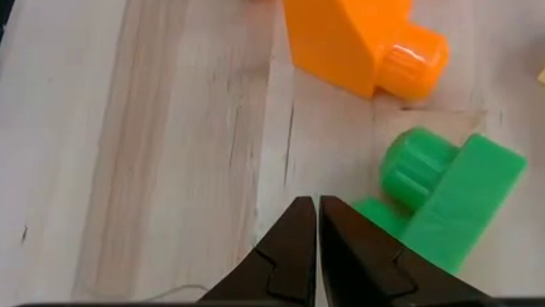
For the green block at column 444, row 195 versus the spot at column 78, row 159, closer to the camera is the green block at column 444, row 195.
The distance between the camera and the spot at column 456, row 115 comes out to 16.3 centimetres.
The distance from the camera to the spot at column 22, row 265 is 17.1 centimetres.
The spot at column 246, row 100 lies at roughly 17.9 centimetres from the camera.
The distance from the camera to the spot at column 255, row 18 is 19.2 centimetres.
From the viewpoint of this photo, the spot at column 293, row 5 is 13.8 centimetres away.
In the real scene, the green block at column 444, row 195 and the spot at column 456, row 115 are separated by 5.2 centimetres, point to point.
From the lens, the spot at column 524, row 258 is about 14.3 centimetres away.
